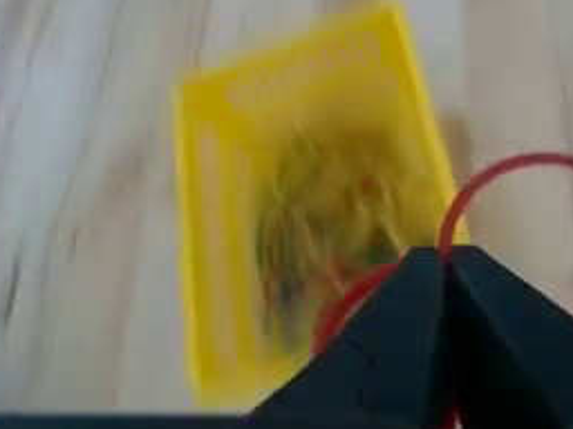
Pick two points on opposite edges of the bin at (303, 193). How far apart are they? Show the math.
Physical size: about 11.4 cm
Edges: (183, 243), (449, 157)
Size in pixels = sqrt((449 - 183)^2 + (243 - 157)^2) = 280 px
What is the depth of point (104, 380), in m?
0.346
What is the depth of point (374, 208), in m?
0.322
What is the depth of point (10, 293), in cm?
39.1
